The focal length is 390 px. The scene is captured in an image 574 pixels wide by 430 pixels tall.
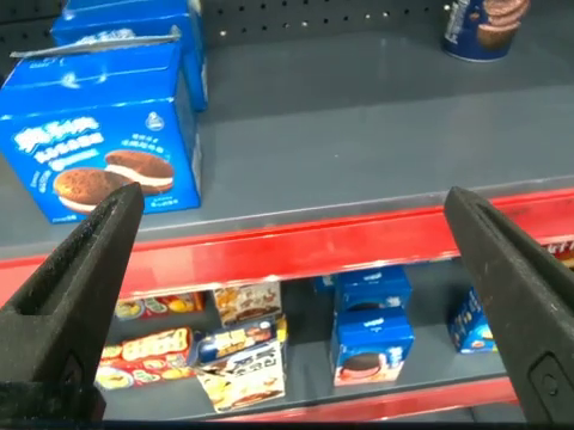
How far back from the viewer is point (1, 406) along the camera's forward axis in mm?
59

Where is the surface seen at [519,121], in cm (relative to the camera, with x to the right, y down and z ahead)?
(19.2, -7.8, 34.1)

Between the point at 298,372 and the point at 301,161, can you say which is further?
the point at 298,372

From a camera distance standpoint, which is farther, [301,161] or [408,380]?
[408,380]

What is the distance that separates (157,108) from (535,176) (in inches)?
10.27

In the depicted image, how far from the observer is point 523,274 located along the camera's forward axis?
9.2cm

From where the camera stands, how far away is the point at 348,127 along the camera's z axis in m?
0.342

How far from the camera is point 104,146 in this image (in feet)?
0.764

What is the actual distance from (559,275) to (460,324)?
1.880 ft

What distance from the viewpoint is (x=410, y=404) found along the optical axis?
59.7 centimetres

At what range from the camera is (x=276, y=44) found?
0.458 meters

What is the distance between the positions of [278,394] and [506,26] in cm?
51.8

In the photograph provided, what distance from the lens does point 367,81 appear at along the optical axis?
0.393 meters

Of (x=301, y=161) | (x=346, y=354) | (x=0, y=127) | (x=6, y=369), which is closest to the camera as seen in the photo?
(x=6, y=369)

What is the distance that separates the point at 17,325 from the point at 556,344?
0.345 feet

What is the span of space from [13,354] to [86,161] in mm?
197

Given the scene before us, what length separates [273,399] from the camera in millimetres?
571

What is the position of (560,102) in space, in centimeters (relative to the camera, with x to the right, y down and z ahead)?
(23.7, -9.8, 36.0)

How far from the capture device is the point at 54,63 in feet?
0.809

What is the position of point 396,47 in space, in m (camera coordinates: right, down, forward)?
(0.119, -0.184, 0.443)

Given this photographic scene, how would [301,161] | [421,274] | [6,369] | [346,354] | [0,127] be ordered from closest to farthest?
[6,369]
[0,127]
[301,161]
[346,354]
[421,274]

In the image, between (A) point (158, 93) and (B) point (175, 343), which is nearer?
(A) point (158, 93)

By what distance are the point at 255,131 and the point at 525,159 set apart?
209 millimetres
